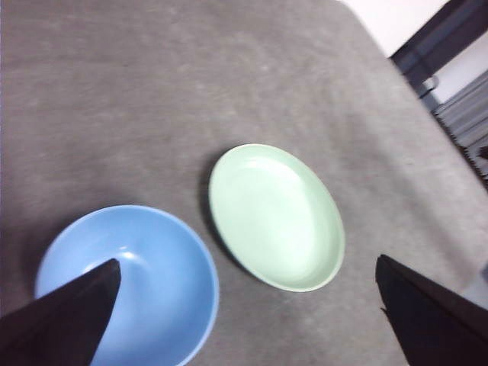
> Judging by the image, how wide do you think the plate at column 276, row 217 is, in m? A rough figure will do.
around 0.20 m
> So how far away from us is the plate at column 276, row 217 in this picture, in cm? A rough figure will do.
around 45 cm
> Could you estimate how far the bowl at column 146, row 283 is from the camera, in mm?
around 324 mm
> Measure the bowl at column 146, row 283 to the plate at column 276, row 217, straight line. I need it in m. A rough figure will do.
around 0.19 m
